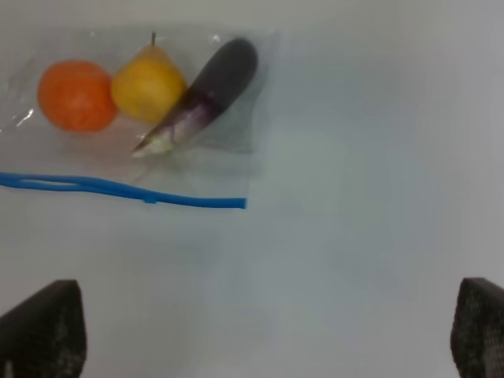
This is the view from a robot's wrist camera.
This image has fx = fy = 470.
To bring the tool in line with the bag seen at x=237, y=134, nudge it left.
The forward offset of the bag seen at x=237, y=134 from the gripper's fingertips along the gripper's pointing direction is 0.385 meters.
